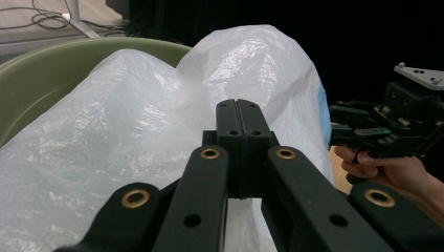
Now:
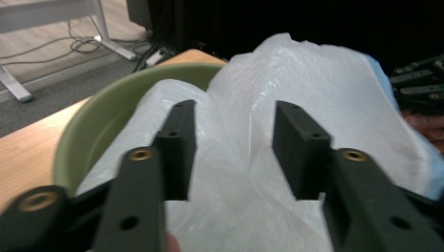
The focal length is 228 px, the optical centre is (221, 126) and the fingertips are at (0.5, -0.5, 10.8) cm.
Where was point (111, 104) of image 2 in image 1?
[59, 69]
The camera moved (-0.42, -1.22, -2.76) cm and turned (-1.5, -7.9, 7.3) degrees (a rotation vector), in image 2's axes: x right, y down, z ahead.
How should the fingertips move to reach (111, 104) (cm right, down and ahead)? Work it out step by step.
Same point in image 1: (59, 69)
Lens distortion: small
With the camera's turn undone = (59, 69) rotated by (1.5, 7.9, -7.3) degrees = (96, 85)
Disparity in y = 85 - 104 = -19 px
Pixels from centre = 85 - 126 = -41 px
Depth = (focal length * move down - pixels from centre * move ahead) / disparity = (228 * (-1.22) - (-41) * (-2.76)) / (-19) = (-278.16 - 113.16) / (-19) = -391.32 / (-19) = 20.6 cm
Right of the camera = (x - centre x) * depth / focal length = (111 - 221) * 20.6 / 228 = -9.9 cm
Down from the camera = (y - centre y) * depth / focal length = (104 - 126) * 20.6 / 228 = -2.0 cm
From the fingertips = (right, down, depth) - fingertips = (-9.9, -2.0, 20.6) - (0.5, -0.5, 10.8) = (-10.4, -1.5, 9.8) cm
Would the fingertips close on that exact spot? no
